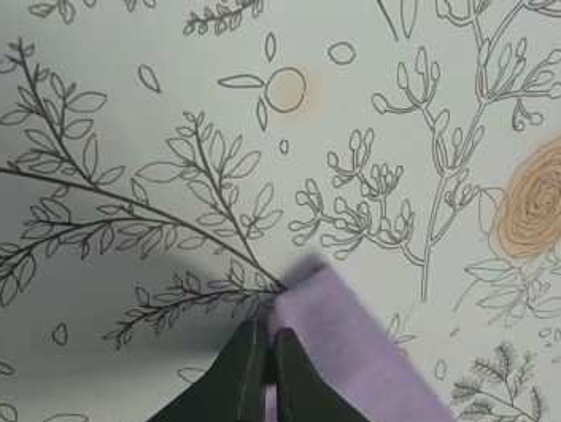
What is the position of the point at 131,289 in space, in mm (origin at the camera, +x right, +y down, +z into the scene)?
(-31, 16, 128)

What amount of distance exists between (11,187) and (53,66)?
22 mm

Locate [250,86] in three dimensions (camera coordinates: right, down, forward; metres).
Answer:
(-0.006, -0.023, 0.120)

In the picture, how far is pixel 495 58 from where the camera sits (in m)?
0.147

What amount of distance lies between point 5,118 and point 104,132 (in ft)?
0.054

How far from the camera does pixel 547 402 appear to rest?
9.52 inches

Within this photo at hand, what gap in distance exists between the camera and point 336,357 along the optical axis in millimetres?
159

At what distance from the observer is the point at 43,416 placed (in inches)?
5.15

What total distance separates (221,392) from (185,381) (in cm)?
5.2

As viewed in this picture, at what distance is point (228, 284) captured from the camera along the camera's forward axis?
139 millimetres

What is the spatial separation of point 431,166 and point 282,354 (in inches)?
2.49

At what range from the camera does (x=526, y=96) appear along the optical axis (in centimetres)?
15.8

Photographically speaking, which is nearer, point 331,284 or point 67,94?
point 67,94

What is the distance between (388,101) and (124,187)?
2.35 inches

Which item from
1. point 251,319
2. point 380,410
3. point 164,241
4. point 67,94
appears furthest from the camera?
point 380,410

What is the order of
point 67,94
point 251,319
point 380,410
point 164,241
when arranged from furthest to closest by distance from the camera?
1. point 380,410
2. point 251,319
3. point 164,241
4. point 67,94

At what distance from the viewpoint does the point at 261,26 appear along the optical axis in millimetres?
116

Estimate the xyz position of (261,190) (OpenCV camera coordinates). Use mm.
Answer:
(-4, -4, 132)

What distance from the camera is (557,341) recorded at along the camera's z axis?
0.732 ft

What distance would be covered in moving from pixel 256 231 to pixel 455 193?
57mm

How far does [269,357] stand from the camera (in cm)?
12.7

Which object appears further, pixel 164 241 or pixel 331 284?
pixel 331 284
